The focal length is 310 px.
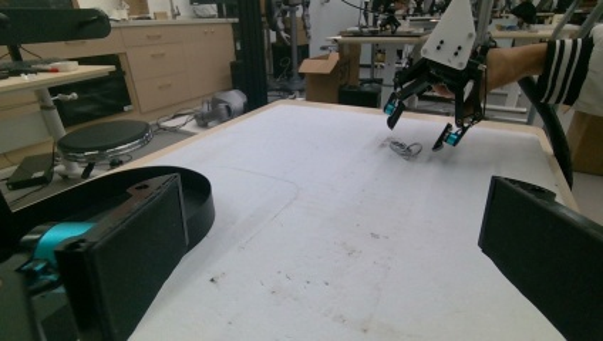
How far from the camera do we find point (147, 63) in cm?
267.0

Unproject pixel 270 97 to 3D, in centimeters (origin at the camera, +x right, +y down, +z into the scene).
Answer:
(-33.4, -79.2, 335.8)

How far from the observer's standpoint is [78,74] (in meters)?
1.32

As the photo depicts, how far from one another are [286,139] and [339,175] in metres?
0.15

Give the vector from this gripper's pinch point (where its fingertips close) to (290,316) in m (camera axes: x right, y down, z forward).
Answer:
(-0.017, 0.093, 0.098)

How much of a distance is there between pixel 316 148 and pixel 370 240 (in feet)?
0.73

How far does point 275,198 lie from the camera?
350mm

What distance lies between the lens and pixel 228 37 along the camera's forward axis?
335.9 cm

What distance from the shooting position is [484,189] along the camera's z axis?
0.35 meters

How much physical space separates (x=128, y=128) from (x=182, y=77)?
2.00 meters

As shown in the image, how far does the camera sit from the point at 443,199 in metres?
0.34

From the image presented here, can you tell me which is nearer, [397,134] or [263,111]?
[397,134]

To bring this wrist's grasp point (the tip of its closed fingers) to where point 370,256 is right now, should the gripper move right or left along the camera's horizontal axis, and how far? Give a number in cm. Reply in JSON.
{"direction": "right", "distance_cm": 4.9}

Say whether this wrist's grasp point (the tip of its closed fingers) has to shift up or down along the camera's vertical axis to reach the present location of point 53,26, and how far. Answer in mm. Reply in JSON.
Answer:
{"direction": "up", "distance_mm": 127}

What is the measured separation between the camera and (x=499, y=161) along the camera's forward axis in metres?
0.42

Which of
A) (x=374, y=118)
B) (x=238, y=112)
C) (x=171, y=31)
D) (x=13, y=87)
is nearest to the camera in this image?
(x=374, y=118)

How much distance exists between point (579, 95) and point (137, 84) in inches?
115.41

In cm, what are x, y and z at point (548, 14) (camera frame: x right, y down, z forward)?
(256.5, -161.7, 318.7)

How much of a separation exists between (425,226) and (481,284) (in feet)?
0.24

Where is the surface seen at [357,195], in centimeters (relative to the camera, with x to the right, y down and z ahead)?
(6.3, 2.9, 35.0)

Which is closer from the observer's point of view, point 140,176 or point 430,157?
point 140,176

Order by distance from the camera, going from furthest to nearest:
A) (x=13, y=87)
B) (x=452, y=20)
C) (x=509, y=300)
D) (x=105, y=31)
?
1. (x=13, y=87)
2. (x=452, y=20)
3. (x=105, y=31)
4. (x=509, y=300)

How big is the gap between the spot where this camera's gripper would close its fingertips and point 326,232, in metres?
0.19

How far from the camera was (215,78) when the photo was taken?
3.35 meters

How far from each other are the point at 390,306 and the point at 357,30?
2.15m

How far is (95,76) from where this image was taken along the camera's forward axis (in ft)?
4.64

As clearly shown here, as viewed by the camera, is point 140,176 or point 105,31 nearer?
point 105,31
